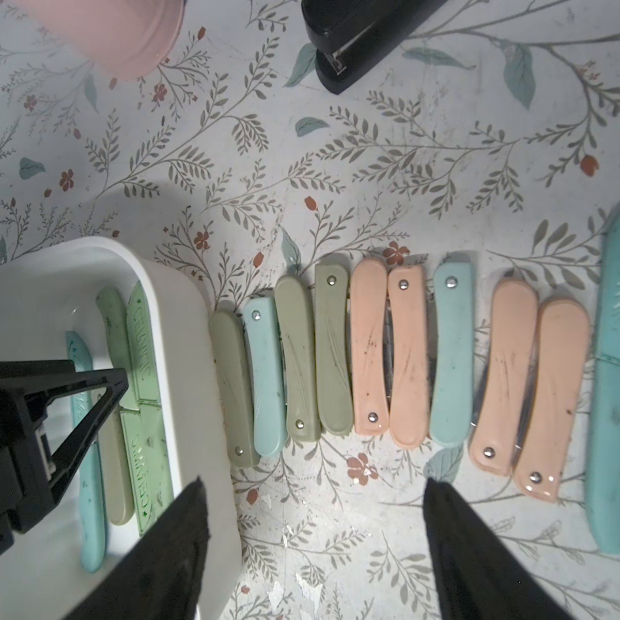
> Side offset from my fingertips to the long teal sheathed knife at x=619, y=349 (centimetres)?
My estimate is 14.8 cm right.
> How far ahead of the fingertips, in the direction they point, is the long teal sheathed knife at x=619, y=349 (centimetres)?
8.5 cm along the approach axis.
